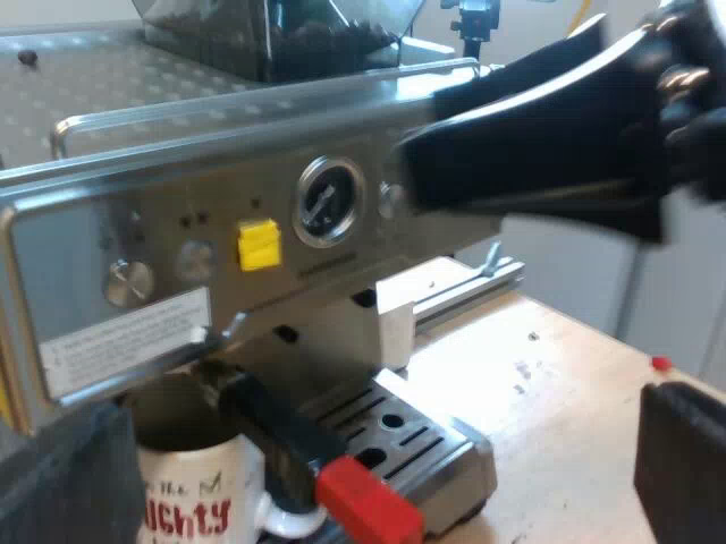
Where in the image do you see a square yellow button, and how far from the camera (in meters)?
[259, 244], 0.302 meters

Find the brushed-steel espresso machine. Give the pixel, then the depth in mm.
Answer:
(170, 215), 269 mm

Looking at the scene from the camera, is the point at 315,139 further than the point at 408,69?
No

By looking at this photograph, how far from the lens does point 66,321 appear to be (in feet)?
0.838

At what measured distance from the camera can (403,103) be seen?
13.37 inches

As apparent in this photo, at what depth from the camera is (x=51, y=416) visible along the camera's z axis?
0.877 feet

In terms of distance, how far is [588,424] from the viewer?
641 millimetres

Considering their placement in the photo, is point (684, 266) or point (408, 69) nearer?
point (408, 69)

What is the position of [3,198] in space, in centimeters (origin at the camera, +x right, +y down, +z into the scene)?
(-11.9, -2.9, 22.4)

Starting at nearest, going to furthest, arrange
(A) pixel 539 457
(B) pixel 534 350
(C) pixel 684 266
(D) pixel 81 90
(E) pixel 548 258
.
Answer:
(D) pixel 81 90
(A) pixel 539 457
(B) pixel 534 350
(C) pixel 684 266
(E) pixel 548 258

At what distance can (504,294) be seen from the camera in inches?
33.48

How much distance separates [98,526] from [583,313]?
1.924m

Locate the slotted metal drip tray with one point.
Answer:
(408, 436)

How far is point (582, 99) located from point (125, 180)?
159 mm

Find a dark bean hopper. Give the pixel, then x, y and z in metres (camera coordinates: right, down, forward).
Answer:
[272, 34], at (-0.049, -0.125, 0.340)

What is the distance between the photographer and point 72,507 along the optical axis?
9.8 cm

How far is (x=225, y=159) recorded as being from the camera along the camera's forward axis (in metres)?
0.278

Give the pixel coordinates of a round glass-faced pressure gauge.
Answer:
(329,202)

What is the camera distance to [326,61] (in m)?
0.365

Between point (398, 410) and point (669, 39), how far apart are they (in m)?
0.389

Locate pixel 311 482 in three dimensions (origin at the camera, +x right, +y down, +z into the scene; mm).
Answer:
(-26, 83, 297)

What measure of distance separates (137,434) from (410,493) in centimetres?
18.4

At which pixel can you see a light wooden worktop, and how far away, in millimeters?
[567, 385], 691 millimeters
